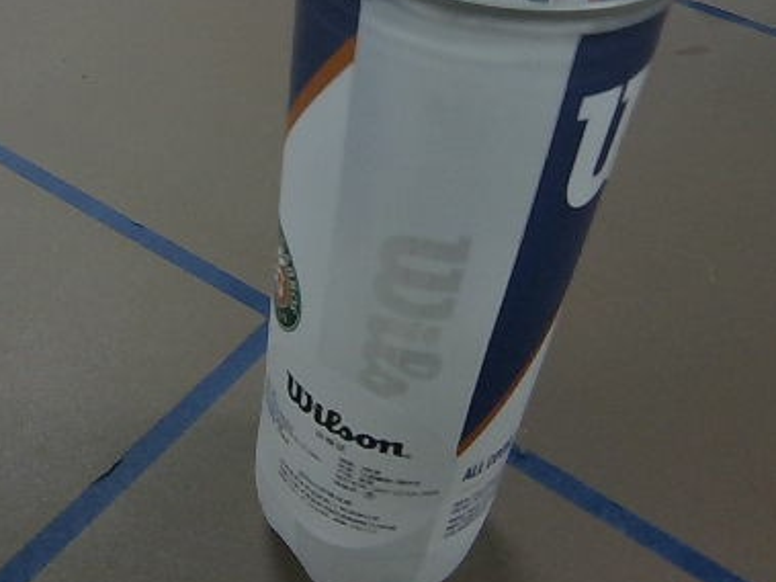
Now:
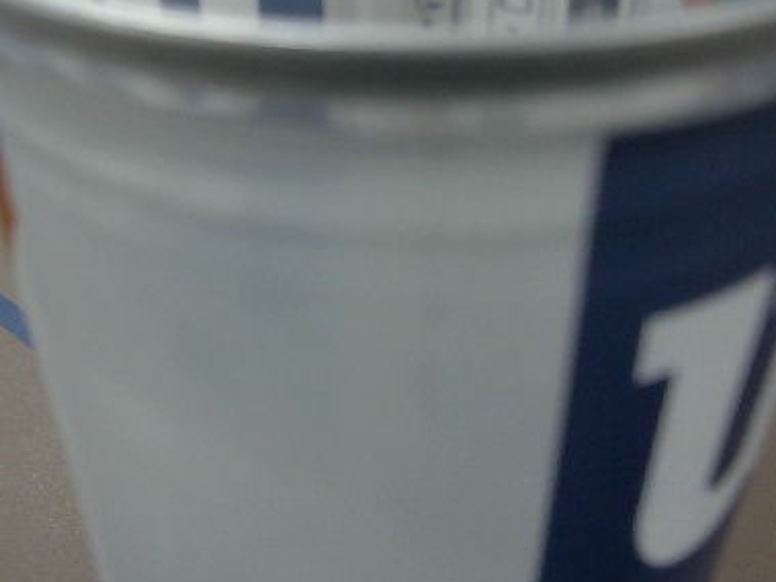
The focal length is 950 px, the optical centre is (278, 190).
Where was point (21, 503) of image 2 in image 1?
[89, 309]
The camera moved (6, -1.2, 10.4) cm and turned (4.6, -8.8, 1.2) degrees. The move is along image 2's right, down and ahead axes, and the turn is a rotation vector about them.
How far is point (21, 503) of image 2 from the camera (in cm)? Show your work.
In image 1: (89, 309)
Lens distortion: small
Without the rotation = (89, 309) rotated by (-4.6, 8.8, -1.2) degrees = (239, 387)
Disparity in x = 239 − 21 = 218 px
Pixels from centre = 239 − 278 = -39 px
Depth = (focal length × move right − pixels from centre × move ahead) / disparity = (950 × 6 − (-39) × 10.4) / 218 = (5700 − (-405.6)) / 218 = 6105.6 / 218 = 28.0 cm
